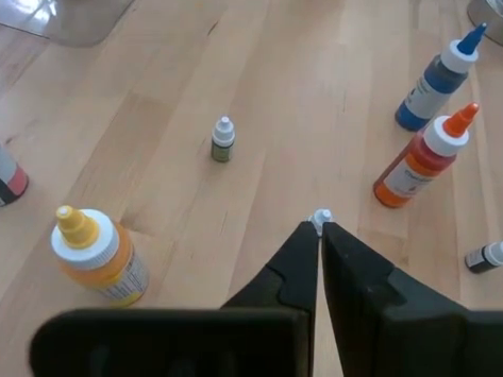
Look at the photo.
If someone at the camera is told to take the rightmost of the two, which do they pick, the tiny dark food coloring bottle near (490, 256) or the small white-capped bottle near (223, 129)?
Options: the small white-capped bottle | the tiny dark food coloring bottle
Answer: the tiny dark food coloring bottle
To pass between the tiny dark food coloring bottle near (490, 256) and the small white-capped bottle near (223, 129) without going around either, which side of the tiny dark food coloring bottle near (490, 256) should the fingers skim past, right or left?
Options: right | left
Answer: left
